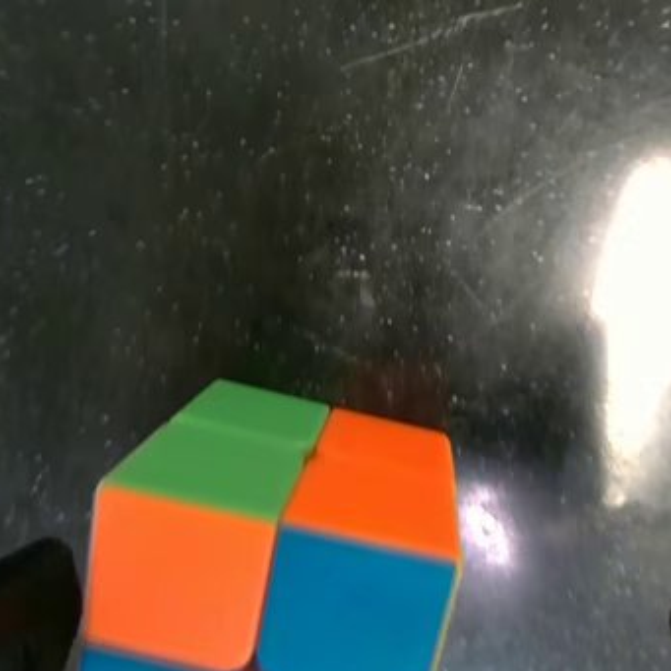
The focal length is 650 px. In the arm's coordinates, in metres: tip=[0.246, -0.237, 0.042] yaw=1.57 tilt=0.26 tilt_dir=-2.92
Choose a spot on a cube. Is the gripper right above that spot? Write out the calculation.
Cube: at (284, 551)
Spot straight below the gripper: (386, 558)
Offset right in the picture ~ -0.013 m
Offset up in the picture ~ 0.007 m
Picture right, in the arm's axes = (cos(yaw), sin(yaw)) = (cos(1.57), sin(1.57)) = (0.001, 1.000)
Picture up, in the arm's axes = (-sin(yaw), cos(yaw)) = (-1.000, 0.001)
Move = offset right * picture right + offset up * picture up = -0.013 * (0.001, 1.000) + 0.007 * (-1.000, 0.001) = (-0.007, -0.013) m
Target = tip + move = (0.246, -0.237) + (-0.007, -0.013) = (0.239, -0.250) m
Length of the move = sqrt((-0.007)**2 + (-0.013)**2) = 0.015 m
Lined up (within 0.02 m)? 0.015 < 0.02, so yes
